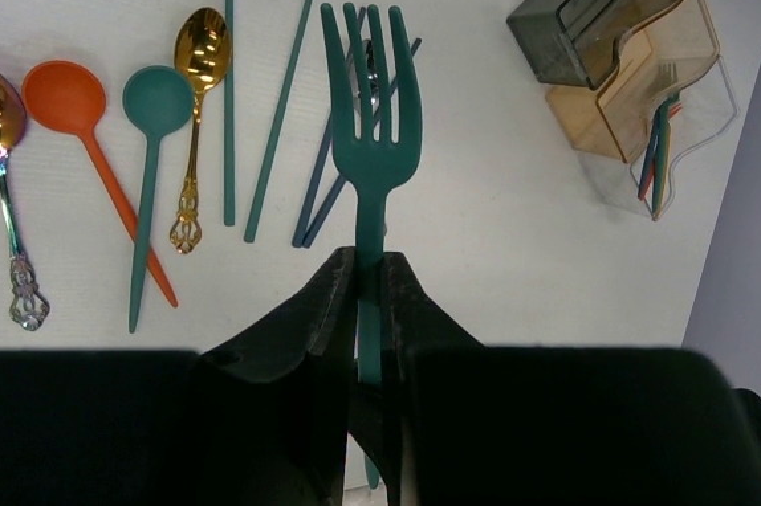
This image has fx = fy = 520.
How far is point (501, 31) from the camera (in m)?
0.45
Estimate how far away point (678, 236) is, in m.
0.64
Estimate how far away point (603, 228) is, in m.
0.57
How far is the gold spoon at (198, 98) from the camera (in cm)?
34.4
